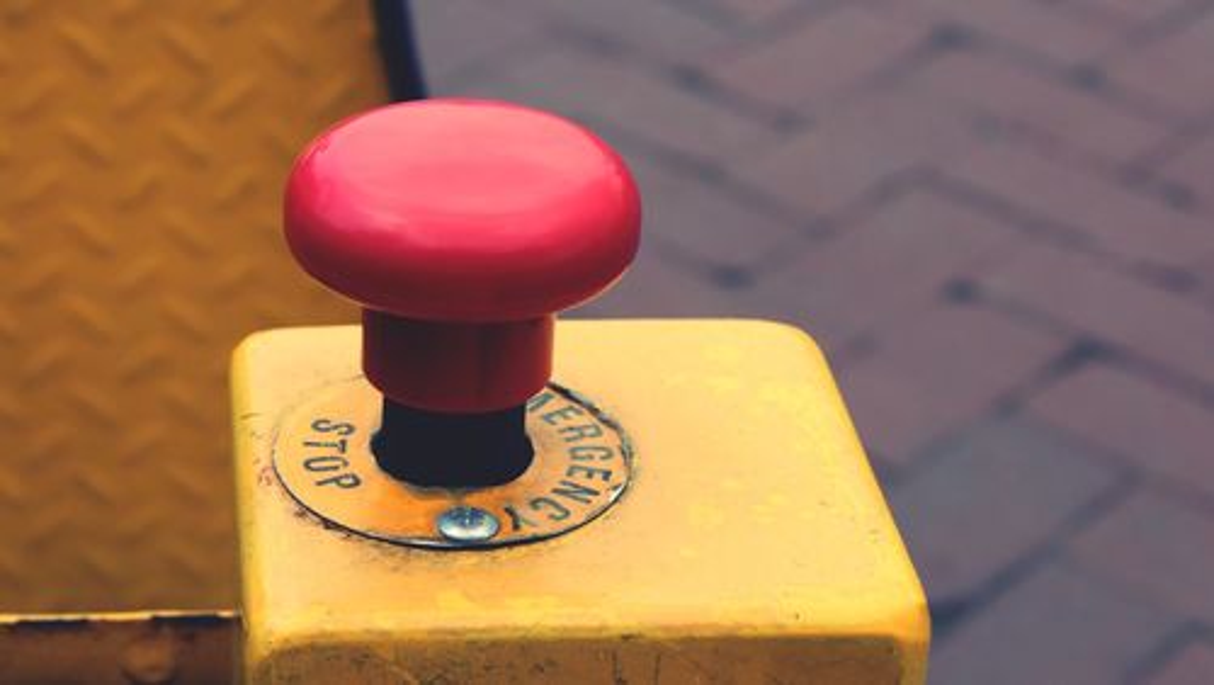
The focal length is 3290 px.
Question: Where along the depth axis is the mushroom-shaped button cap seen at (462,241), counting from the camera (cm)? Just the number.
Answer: 51.7

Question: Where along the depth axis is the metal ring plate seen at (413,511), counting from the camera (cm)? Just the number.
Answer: 55.0

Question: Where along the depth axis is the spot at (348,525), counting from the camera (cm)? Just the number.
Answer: 54.4

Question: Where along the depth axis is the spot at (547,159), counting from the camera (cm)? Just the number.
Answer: 53.0

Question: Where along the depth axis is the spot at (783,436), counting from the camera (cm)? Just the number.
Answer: 58.1

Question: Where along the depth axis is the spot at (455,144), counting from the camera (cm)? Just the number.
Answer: 52.8

